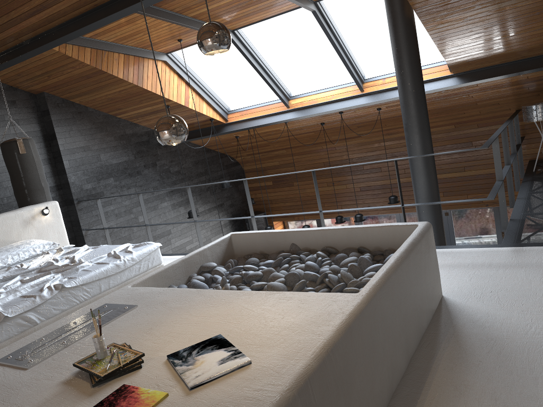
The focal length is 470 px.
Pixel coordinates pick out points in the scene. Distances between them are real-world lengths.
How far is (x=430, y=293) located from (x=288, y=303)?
4.21 feet

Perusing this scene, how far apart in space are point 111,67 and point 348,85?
11.4 ft

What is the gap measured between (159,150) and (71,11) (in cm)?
419

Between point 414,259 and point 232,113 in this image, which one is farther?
point 232,113

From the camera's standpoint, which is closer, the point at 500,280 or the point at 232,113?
the point at 500,280

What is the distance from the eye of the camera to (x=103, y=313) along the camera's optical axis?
9.19ft

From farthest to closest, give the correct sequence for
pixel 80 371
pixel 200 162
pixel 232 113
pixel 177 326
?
pixel 200 162 → pixel 232 113 → pixel 177 326 → pixel 80 371

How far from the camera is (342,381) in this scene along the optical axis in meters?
1.96

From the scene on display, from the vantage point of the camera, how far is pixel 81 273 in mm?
3749

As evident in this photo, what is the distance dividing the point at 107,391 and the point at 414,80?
440cm

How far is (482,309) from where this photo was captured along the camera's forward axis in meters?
3.17

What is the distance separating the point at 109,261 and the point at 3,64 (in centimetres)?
344

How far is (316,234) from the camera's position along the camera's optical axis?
12.7 ft

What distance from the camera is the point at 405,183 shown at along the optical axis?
368 inches

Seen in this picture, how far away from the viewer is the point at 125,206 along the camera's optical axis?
820 cm

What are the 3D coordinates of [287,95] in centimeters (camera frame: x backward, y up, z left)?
(-777, 177, -27)

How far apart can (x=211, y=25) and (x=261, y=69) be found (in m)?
5.47

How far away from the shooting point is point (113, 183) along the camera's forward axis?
802 cm

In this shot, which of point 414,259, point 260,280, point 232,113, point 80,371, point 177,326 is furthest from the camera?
point 232,113

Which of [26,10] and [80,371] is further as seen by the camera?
[26,10]

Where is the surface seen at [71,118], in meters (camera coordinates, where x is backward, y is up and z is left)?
(-7.44, 1.33, 3.16)

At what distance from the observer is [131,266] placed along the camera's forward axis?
4.07 metres

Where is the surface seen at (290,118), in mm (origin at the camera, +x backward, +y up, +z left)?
(-7808, 1397, -321)
